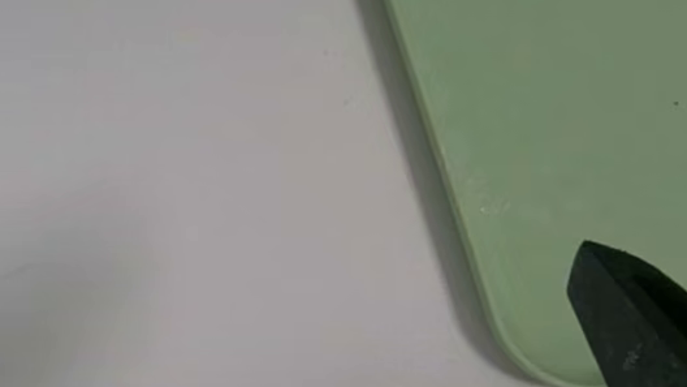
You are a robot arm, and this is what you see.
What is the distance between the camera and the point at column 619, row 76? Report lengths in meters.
About 0.319 meters.
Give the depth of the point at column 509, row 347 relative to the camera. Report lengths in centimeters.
About 28.9 centimeters.
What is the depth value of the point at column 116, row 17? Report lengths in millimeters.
About 302 millimeters.
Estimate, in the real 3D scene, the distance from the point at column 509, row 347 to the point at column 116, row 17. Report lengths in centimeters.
About 17.9 centimeters.
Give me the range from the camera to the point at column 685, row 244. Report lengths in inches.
About 12.2 inches.
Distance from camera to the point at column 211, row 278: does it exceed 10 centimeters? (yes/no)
Yes.
